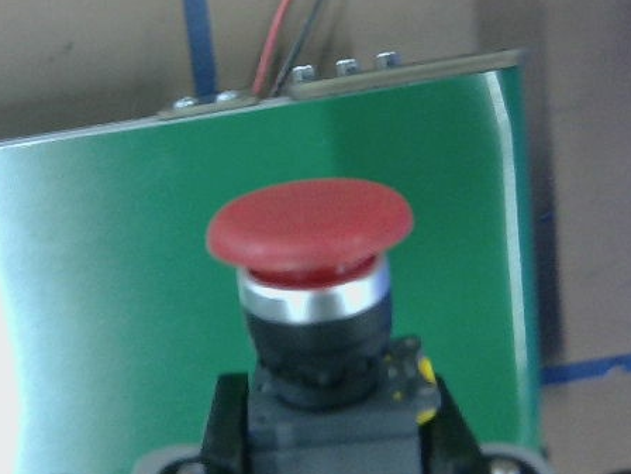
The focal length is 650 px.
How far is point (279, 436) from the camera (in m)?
0.13
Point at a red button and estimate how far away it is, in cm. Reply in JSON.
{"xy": [307, 227], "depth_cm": 12.9}
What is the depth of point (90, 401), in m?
0.23
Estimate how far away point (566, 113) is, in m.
0.29
